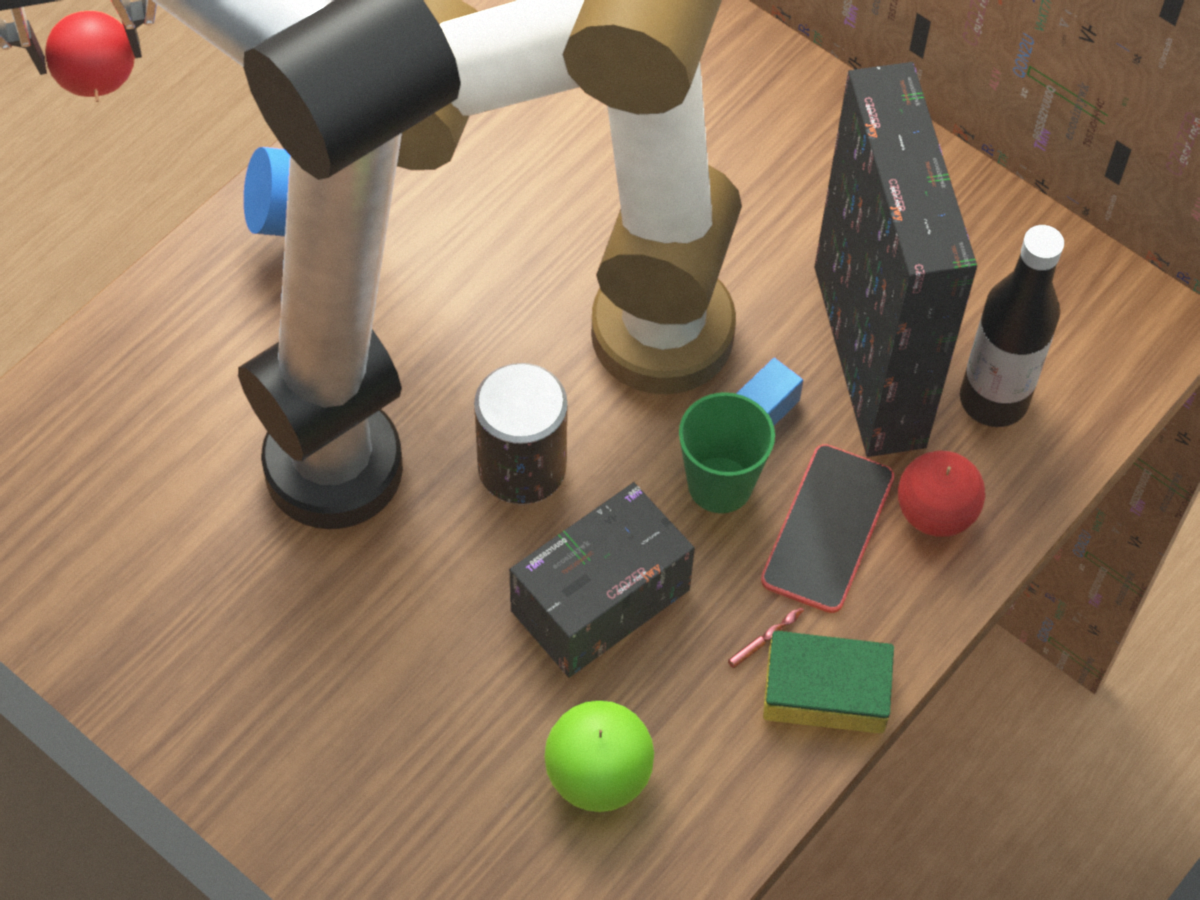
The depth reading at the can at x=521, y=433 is 6 feet.
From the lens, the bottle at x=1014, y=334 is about 6 feet away.
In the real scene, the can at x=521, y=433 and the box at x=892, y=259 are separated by 1 foot, point to point.
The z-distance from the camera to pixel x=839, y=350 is 7 feet.
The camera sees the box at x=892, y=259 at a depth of 6 feet.
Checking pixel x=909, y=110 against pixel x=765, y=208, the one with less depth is pixel x=909, y=110.
